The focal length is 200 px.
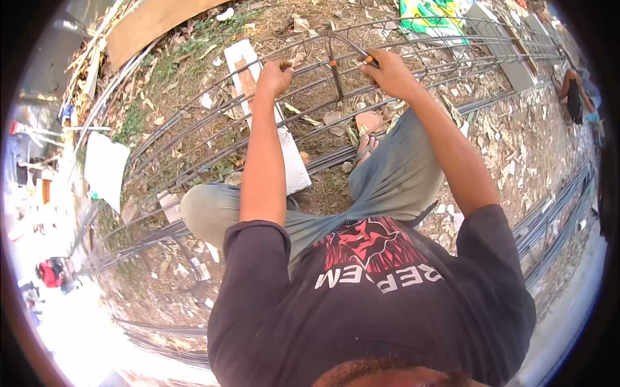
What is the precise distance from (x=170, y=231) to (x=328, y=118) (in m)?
0.939

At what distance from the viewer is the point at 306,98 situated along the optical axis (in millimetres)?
735

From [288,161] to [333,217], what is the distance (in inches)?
8.01

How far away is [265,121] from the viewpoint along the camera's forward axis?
14.23 inches

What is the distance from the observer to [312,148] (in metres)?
0.756

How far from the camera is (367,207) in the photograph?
44.3 cm

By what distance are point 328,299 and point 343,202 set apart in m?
0.587

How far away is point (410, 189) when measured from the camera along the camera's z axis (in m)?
0.385

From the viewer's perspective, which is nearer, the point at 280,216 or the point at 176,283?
the point at 280,216

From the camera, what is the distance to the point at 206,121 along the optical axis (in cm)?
49.7

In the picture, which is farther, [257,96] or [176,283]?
[176,283]

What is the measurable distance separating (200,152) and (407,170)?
800 mm

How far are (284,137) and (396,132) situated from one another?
315 millimetres

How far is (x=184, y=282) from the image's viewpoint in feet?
2.832

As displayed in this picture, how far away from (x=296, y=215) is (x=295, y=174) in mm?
143

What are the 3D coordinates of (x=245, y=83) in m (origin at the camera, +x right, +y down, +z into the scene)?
(-0.185, -0.311, 0.496)

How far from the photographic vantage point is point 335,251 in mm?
308

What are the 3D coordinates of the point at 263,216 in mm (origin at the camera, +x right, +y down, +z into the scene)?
(-79, 43, 333)

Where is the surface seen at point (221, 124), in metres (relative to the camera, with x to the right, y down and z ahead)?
(-0.376, -0.283, 0.764)

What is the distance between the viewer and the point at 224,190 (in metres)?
0.374
